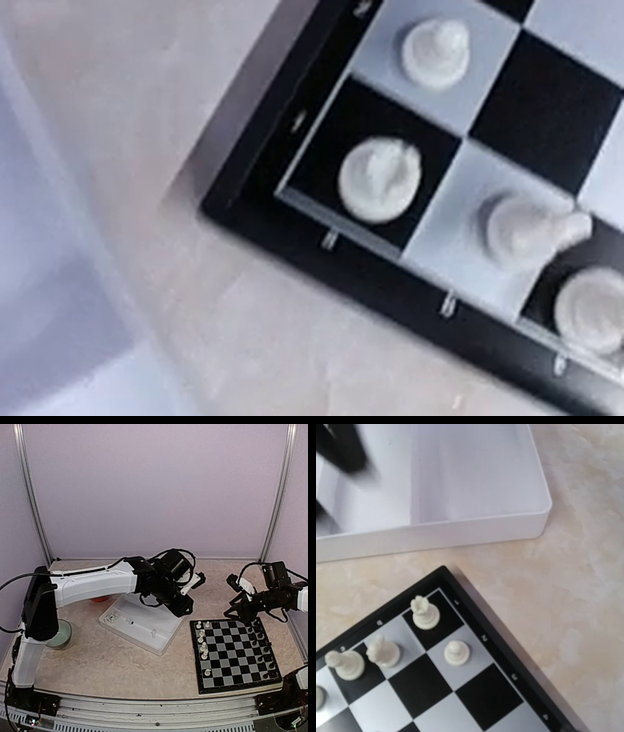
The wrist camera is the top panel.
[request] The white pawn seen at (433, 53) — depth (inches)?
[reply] I'd estimate 8.0 inches.
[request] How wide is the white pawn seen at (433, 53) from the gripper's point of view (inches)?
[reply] Something like 0.6 inches.
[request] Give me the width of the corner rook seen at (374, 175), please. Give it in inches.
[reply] The corner rook seen at (374, 175): about 0.8 inches.
